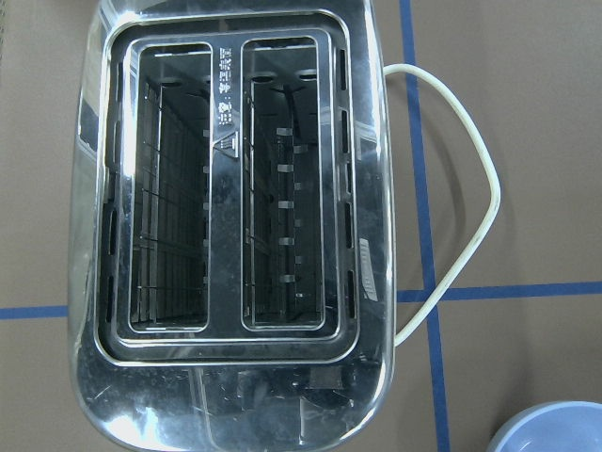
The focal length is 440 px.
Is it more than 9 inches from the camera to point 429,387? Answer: yes
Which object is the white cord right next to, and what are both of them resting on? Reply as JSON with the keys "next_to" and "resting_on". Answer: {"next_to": "toaster", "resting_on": "brownish surface with blue lines"}
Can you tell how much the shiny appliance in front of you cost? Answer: No, I can't tell its price from the photo.
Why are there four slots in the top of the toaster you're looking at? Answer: It has two slots, not four.
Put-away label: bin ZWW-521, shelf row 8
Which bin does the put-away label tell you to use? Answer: Bin ZWW-521
